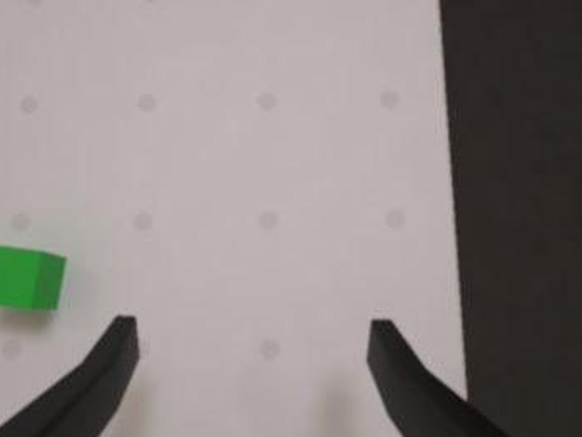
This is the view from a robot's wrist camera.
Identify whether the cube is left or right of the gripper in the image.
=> Hmm, left.
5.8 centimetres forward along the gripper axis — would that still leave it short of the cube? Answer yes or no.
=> no
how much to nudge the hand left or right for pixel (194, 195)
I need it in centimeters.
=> 2.6 centimetres left to line up with pixel (194, 195).
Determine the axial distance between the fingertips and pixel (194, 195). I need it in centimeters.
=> 7.0 centimetres from the fingertips.
